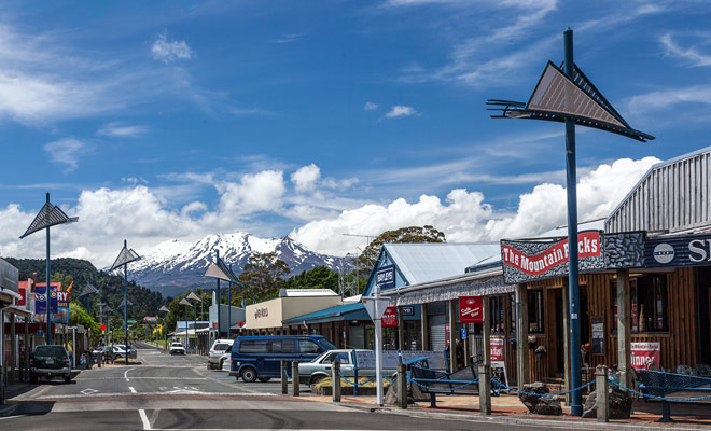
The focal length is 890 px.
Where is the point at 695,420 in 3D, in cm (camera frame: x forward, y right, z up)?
(1719, 660, -398)

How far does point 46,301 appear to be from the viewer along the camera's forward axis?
153ft

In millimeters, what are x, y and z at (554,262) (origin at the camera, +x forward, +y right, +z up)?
(21844, 4902, -1156)

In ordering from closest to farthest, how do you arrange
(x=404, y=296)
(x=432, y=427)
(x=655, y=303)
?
(x=432, y=427) < (x=655, y=303) < (x=404, y=296)

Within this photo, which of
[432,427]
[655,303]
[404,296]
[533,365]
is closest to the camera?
[432,427]

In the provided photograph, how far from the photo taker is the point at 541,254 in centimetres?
2250

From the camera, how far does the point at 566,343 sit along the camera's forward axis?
22.3m

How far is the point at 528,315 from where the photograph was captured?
2798 centimetres

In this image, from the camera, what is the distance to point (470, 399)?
82.6ft

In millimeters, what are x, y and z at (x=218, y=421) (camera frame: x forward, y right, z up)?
(18312, -2840, -4266)

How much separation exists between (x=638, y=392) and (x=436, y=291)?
14.8 meters

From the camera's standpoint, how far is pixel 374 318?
22953 millimetres

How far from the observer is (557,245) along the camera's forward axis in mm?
21578

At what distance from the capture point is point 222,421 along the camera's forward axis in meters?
18.3

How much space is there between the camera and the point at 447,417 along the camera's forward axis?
1980cm

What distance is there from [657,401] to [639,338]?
11.4 feet

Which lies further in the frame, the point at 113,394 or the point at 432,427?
the point at 113,394

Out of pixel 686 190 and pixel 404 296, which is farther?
pixel 404 296

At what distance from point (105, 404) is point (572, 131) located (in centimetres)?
1420

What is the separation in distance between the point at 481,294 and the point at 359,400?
536cm

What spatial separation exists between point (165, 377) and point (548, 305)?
21.7 m

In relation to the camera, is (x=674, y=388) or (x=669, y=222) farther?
(x=669, y=222)

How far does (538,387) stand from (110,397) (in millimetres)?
13962
